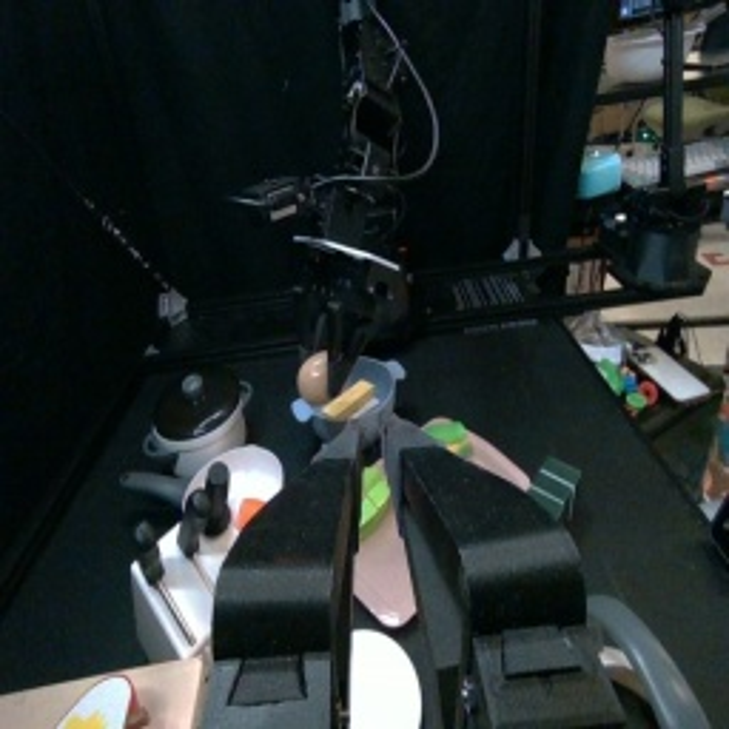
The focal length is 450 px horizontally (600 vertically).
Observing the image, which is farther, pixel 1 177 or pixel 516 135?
pixel 516 135

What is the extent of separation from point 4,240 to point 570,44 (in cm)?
92.1

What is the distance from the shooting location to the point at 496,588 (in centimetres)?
6.2

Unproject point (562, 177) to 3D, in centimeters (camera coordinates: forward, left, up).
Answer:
(87.0, -38.5, 27.9)

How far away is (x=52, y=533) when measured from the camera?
21.34 inches

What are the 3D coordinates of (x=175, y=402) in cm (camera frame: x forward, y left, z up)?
(56.5, 24.2, -3.3)

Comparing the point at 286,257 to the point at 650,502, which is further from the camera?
the point at 286,257

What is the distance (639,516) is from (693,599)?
0.08 metres

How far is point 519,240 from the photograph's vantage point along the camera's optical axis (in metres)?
0.92

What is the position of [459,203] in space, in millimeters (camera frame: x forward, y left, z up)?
(904, -190, 250)

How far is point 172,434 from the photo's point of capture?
0.54 meters

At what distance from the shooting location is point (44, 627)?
45.1cm

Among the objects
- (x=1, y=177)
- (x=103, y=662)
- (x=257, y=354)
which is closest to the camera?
(x=103, y=662)

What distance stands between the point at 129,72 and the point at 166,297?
1.052ft

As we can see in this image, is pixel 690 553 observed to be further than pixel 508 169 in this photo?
No

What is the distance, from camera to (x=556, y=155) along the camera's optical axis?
0.86 m

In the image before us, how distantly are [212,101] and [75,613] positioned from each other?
0.69 metres

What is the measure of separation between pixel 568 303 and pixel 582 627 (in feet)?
2.57

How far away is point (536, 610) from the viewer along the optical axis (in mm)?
63

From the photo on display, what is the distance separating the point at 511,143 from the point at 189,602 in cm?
81.9

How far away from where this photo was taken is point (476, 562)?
2.50 inches

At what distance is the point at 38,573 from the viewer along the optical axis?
50.0cm

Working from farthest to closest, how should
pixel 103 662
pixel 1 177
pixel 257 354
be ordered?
pixel 257 354
pixel 1 177
pixel 103 662
